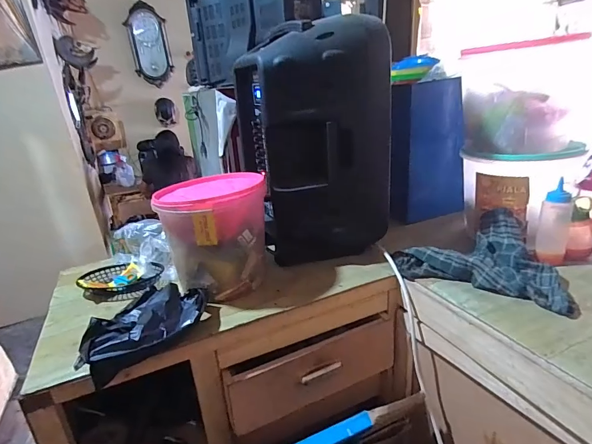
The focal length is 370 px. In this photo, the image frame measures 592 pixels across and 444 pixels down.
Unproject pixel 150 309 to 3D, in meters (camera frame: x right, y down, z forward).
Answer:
(-0.290, 0.173, 0.702)

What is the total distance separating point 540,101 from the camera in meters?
0.831

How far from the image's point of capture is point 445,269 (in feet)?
2.720

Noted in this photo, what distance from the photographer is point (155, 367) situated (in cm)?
69.2

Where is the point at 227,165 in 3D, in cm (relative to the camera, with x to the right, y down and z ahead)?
(-26.8, -21.7, 139.2)

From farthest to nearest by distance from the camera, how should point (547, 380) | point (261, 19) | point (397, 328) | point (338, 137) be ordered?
point (261, 19) → point (397, 328) → point (338, 137) → point (547, 380)

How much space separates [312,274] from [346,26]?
579 mm

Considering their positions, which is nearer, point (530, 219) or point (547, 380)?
point (547, 380)

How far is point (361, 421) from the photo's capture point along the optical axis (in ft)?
2.528

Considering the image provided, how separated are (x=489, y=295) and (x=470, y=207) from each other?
1.118 ft

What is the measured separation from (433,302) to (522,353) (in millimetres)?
187

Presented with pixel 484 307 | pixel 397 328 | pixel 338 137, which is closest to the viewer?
pixel 484 307

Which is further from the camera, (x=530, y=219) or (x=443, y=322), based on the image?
(x=530, y=219)

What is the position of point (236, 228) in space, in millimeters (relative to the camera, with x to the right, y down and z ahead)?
(-128, 14, 766)

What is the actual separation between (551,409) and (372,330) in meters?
0.350

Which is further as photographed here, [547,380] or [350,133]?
[350,133]

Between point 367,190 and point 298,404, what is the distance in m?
0.514

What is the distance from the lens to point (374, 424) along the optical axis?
0.778 meters

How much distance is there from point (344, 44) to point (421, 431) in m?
0.972

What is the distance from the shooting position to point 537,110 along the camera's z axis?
0.837 m

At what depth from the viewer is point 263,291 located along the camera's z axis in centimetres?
84.8

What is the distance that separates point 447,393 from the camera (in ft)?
2.761

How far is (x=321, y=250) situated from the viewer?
0.984 m
